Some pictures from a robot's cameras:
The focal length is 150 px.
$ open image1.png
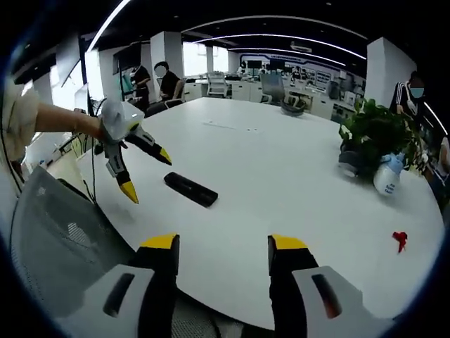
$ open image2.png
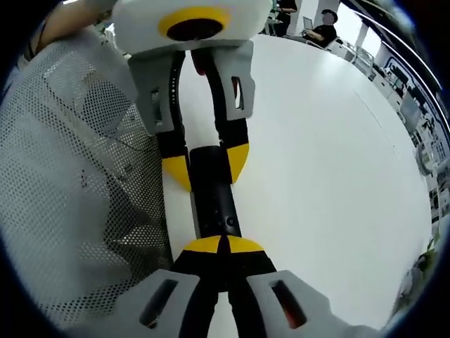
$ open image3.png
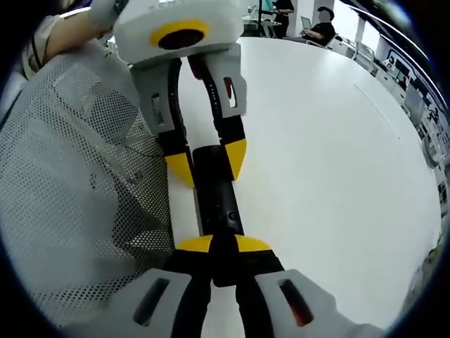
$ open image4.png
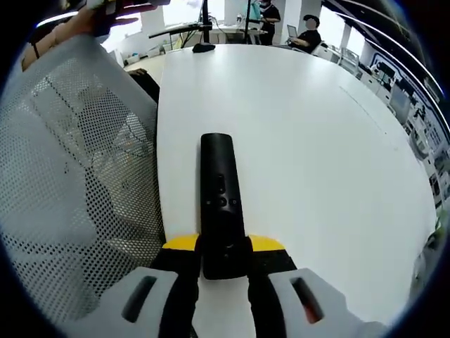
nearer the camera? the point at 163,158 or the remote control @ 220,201 the remote control @ 220,201
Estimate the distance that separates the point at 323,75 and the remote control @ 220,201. roughly 60.5 cm
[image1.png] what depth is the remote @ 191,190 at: roughly 33.5 cm
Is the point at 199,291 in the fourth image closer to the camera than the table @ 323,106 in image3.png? yes
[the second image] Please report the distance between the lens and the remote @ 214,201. roughly 14.2 cm
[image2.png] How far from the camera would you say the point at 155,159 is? roughly 18.0 cm
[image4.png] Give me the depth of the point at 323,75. roughly 38.6 cm
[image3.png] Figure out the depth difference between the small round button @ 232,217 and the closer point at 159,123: roughly 2.5 cm
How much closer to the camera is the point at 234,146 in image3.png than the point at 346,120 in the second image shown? 9.2 cm
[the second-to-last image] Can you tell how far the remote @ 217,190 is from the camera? roughly 15.1 cm
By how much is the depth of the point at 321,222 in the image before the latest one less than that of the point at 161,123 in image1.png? 61.5 cm
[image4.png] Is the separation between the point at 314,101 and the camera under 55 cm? yes
